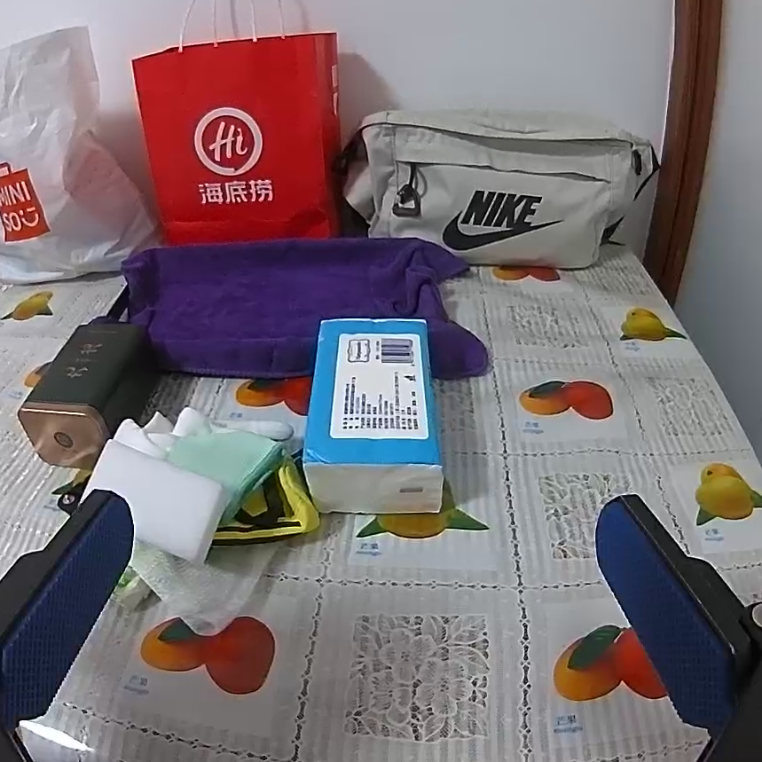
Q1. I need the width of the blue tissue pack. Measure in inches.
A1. 3.4

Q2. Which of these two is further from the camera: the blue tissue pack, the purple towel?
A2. purple towel

